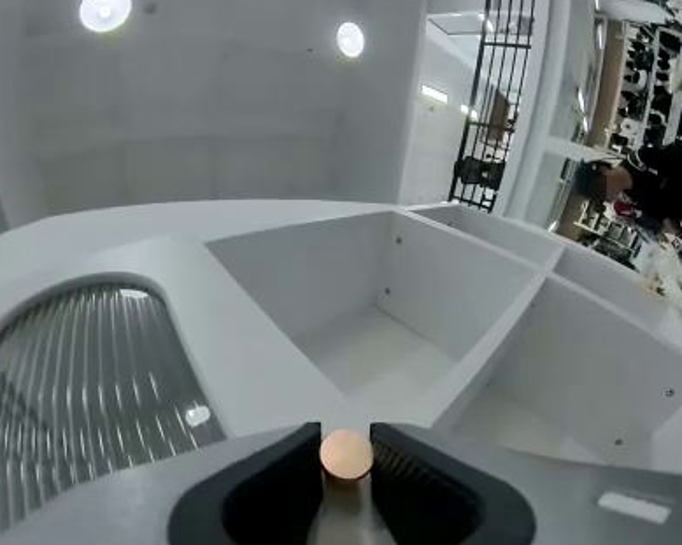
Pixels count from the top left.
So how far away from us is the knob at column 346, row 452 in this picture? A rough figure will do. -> 0.09 m
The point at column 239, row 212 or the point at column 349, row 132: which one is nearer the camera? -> the point at column 239, row 212
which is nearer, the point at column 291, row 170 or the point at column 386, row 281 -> the point at column 386, row 281
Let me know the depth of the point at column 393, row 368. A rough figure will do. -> 0.47 m
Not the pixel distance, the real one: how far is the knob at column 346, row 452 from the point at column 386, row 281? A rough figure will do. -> 0.53 m
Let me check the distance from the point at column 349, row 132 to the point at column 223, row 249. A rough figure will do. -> 5.70 m
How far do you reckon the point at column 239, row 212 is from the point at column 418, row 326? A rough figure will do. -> 1.15 m
